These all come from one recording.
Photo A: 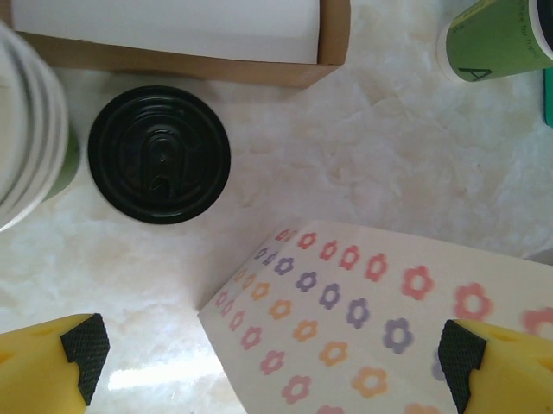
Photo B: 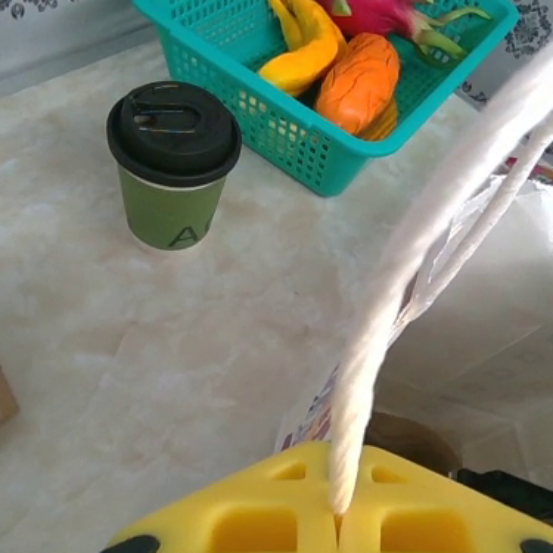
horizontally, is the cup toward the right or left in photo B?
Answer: left
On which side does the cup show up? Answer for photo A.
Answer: right
